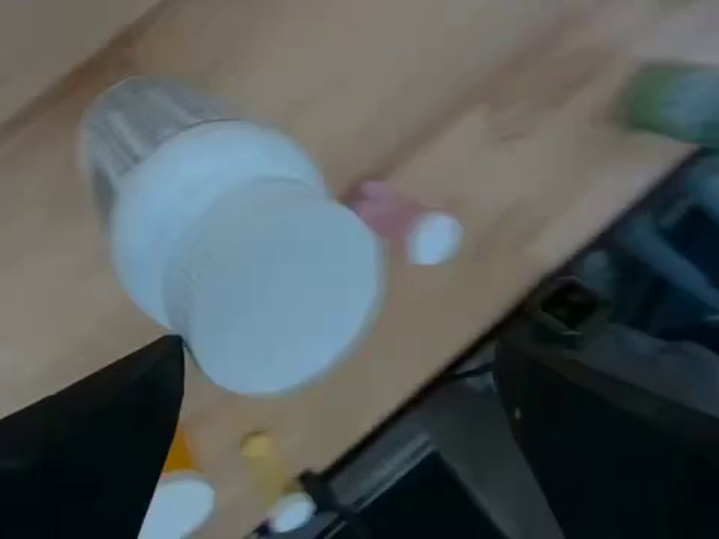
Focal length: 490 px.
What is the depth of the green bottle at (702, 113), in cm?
31.8
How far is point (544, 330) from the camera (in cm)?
39.4
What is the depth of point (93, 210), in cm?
21.1
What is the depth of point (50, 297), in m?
0.221
